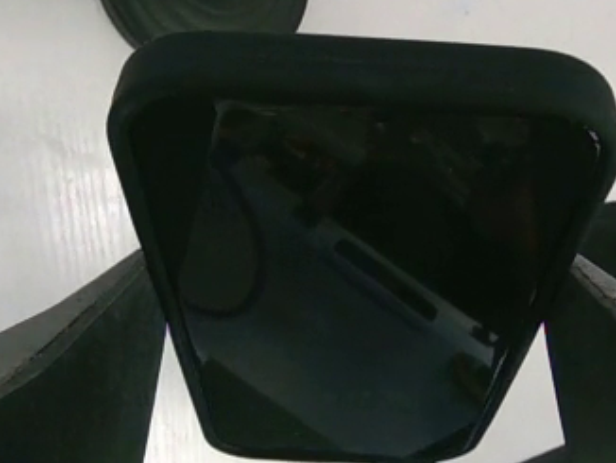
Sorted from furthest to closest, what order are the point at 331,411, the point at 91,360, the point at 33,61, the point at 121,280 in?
the point at 33,61 → the point at 331,411 → the point at 121,280 → the point at 91,360

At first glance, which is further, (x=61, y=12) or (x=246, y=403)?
(x=61, y=12)

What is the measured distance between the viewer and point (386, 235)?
0.123 meters

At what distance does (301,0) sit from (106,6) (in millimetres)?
102

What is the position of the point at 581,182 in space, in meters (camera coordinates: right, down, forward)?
(0.041, -0.007, 0.108)

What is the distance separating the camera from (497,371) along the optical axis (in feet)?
0.506

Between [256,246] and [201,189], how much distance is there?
1.6 cm

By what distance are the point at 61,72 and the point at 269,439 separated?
0.749ft

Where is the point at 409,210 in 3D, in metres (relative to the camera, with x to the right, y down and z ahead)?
(0.016, -0.003, 0.117)

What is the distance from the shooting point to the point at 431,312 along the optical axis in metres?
0.140

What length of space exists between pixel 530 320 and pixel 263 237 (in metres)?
0.054

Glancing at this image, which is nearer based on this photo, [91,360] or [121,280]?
[91,360]

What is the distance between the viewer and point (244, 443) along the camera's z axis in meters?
0.190

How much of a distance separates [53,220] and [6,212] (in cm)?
2.0

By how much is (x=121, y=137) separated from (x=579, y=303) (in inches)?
3.03

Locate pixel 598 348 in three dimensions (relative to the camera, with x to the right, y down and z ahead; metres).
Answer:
(0.044, 0.018, 0.112)

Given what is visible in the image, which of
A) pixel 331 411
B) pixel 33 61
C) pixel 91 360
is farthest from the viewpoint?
pixel 33 61

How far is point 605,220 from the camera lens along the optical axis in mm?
251

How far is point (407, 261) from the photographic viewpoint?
12.8cm

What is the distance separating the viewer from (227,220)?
0.123 metres

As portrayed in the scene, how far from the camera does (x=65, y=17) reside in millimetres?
347

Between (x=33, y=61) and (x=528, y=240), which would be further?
(x=33, y=61)

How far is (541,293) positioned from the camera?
5.21 inches
